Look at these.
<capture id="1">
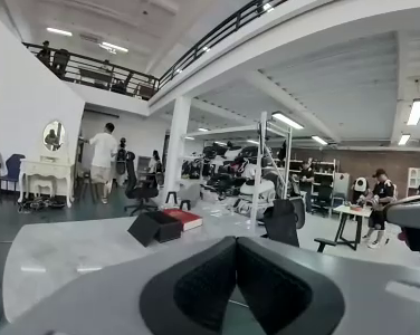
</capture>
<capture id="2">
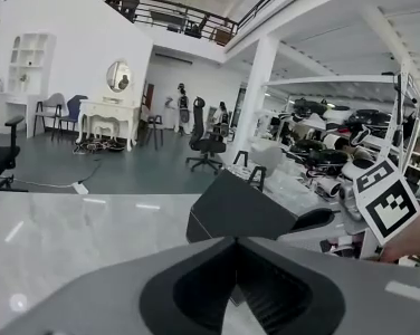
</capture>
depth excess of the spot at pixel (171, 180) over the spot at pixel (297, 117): 0.93 meters.
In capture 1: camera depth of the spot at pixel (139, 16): 4.91 meters.
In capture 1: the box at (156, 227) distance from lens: 0.81 meters.
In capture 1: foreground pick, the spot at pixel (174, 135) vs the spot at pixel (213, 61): The spot at pixel (213, 61).
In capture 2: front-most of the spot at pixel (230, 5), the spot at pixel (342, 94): The spot at pixel (342, 94).
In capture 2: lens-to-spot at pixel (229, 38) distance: 4.23 meters.
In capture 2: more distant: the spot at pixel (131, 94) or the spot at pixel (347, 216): The spot at pixel (131, 94).
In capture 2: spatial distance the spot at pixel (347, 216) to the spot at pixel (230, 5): 8.16 meters.
